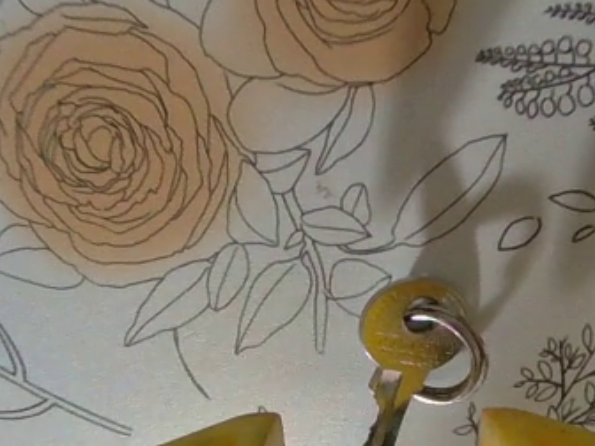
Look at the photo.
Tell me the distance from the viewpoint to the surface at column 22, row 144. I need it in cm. I'd estimate 10.4 cm.
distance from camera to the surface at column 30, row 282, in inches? Maybe 4.4 in.
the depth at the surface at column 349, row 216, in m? Looks like 0.097 m.
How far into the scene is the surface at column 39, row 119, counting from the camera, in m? Approximately 0.102 m.
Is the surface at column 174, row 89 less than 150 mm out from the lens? Yep
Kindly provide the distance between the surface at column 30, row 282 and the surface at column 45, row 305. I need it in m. It comes to 0.004 m.
